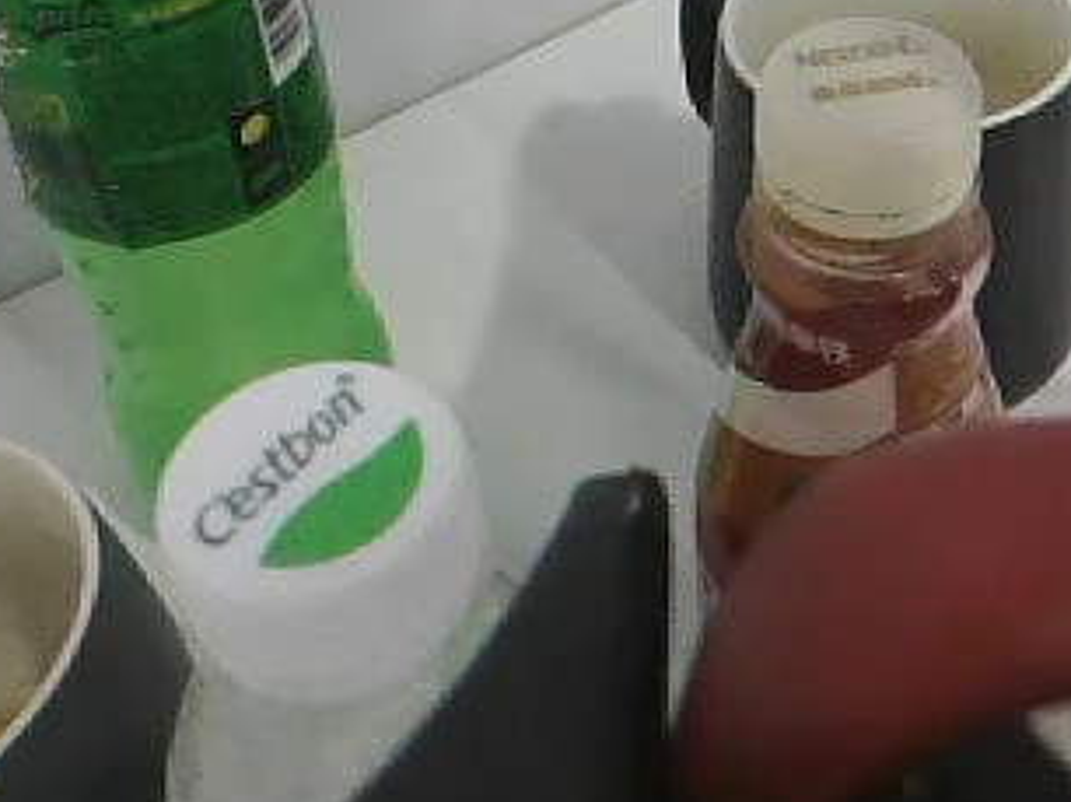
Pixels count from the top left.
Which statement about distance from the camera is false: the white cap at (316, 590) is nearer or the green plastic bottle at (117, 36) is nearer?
the green plastic bottle is nearer
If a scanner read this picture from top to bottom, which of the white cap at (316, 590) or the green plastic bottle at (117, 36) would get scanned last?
the white cap
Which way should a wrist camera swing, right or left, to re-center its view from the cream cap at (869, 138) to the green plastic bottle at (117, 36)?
left
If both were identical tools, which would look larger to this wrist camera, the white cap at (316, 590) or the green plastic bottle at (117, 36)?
the white cap
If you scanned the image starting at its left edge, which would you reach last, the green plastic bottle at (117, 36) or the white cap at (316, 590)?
the white cap
